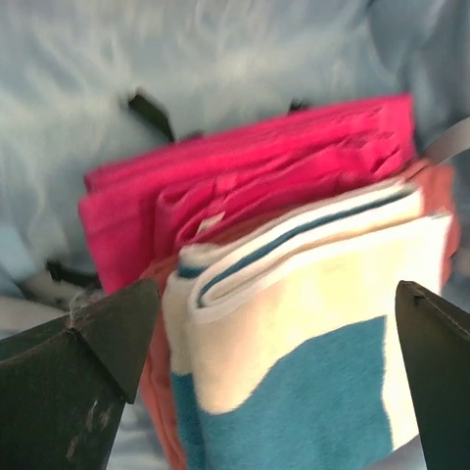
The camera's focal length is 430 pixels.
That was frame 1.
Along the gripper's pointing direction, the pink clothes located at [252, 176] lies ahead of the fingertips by 10 cm.
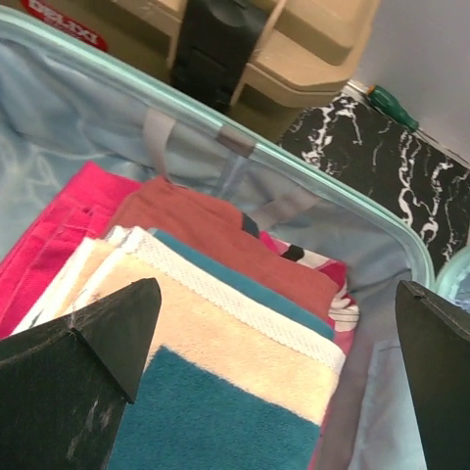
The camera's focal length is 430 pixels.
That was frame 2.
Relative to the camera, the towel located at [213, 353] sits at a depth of 25 cm.
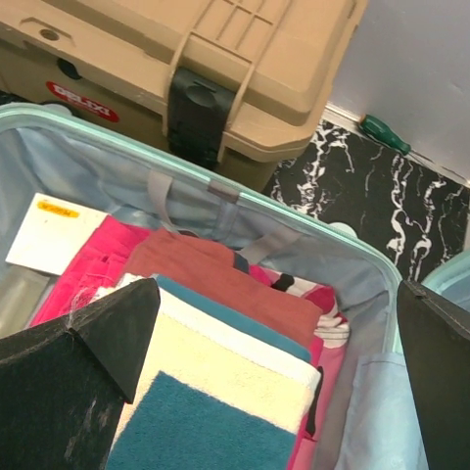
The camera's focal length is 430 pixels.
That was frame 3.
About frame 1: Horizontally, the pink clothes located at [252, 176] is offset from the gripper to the left.
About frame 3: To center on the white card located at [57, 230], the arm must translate left.
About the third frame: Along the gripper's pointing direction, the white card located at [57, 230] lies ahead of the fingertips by 20 cm.
